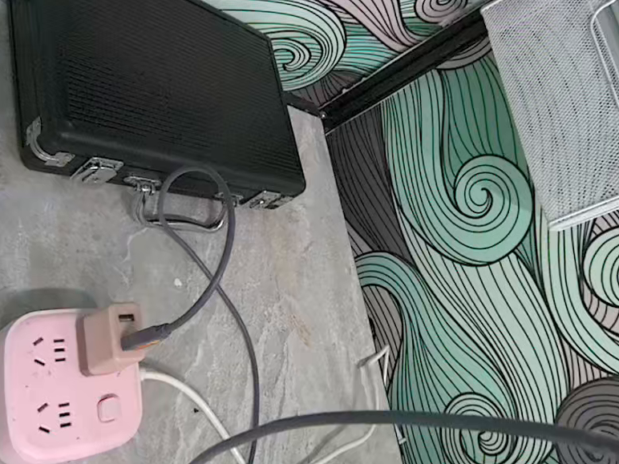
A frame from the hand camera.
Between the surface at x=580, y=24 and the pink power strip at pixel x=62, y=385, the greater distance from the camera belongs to the surface at x=580, y=24.
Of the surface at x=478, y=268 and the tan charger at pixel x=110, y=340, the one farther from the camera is the surface at x=478, y=268.
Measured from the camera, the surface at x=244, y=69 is 24.2 inches away.
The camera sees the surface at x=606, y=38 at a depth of 22.6 inches.
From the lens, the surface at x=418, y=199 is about 31.1 inches away.
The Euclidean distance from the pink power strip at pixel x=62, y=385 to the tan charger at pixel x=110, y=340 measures 1.9 inches.
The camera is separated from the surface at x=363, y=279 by 33.2 inches.
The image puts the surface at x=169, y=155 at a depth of 19.2 inches.
